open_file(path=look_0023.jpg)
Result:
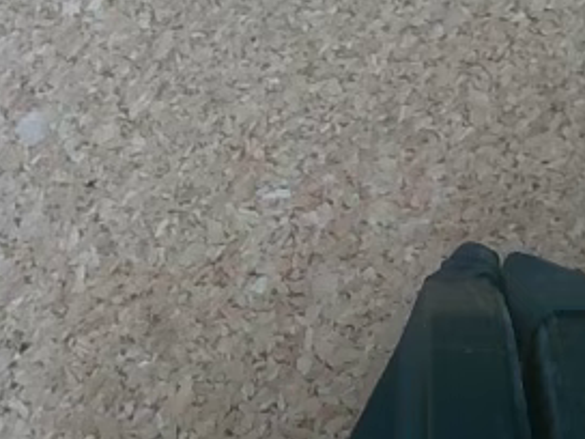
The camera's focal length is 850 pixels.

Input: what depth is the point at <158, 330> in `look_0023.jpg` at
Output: Maybe 0.11 metres.
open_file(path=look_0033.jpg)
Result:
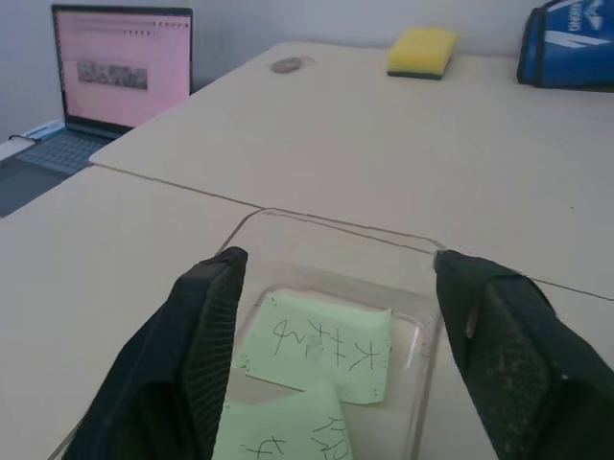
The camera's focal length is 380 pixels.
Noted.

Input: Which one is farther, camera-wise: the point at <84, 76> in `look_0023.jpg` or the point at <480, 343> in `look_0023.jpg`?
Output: The point at <84, 76> in `look_0023.jpg` is deeper.
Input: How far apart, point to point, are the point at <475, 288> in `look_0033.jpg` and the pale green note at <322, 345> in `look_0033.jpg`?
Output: Around 0.16 metres, point to point.
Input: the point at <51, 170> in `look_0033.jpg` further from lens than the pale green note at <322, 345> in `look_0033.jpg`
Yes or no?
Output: Yes
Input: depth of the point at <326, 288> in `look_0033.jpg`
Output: About 0.26 metres from the camera.
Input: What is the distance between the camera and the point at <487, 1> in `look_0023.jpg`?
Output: Looks like 0.12 metres.
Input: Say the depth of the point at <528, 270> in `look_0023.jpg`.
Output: Estimated at 0.09 metres.
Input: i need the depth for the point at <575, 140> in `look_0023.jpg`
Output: About 0.11 metres.
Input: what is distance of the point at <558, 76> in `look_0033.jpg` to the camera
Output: Estimated at 0.50 metres.
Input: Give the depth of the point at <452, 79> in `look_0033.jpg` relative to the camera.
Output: Close to 0.54 metres.
